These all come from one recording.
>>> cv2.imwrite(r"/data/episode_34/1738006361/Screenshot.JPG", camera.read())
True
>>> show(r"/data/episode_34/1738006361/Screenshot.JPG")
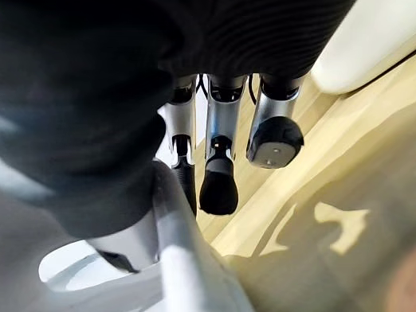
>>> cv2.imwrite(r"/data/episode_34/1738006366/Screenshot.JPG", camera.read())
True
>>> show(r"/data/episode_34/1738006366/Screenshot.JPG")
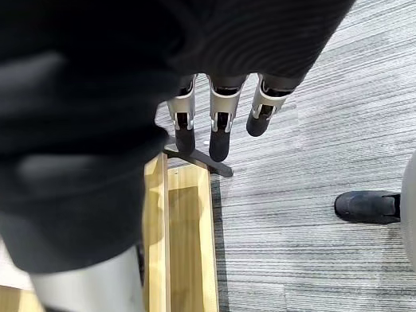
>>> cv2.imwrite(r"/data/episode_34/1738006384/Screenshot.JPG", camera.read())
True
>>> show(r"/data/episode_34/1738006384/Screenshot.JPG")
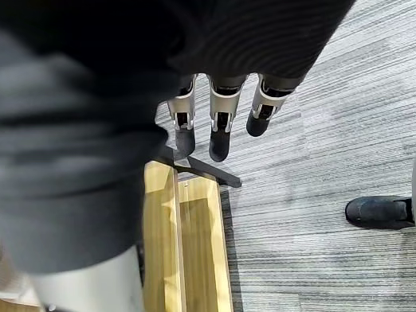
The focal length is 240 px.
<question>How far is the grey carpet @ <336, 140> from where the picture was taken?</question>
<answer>Roughly 57.7 cm from the viewpoint.</answer>
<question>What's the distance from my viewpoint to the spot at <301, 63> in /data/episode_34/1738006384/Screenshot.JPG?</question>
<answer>About 8.3 cm.</answer>
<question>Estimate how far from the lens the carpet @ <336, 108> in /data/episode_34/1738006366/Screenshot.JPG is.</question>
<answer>About 57.8 cm from the camera.</answer>
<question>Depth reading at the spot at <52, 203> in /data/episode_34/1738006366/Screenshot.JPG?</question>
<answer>It's 4.9 cm away.</answer>
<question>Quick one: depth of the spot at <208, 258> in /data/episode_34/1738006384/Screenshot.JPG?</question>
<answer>56.1 cm, roughly.</answer>
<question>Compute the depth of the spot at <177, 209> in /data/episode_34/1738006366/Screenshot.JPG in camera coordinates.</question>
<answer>Roughly 58.8 cm from the viewpoint.</answer>
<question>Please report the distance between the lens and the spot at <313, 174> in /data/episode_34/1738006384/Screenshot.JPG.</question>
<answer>Somewhere near 58.5 cm.</answer>
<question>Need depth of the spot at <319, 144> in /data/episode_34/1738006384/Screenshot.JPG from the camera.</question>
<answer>The spot at <319, 144> in /data/episode_34/1738006384/Screenshot.JPG sits about 59.4 cm away.</answer>
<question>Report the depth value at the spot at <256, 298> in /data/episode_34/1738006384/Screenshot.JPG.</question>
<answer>Looks like 59.0 cm.</answer>
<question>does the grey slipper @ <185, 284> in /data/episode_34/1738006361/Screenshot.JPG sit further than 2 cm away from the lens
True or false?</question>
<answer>true</answer>
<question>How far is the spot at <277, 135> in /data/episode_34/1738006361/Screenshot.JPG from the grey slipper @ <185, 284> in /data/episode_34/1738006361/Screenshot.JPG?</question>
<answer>About 7.5 cm.</answer>
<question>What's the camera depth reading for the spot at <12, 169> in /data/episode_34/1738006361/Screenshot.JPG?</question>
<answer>The camera is 5.3 cm from the spot at <12, 169> in /data/episode_34/1738006361/Screenshot.JPG.</answer>
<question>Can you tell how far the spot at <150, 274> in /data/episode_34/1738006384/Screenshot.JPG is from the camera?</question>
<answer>Estimated at 40.8 cm.</answer>
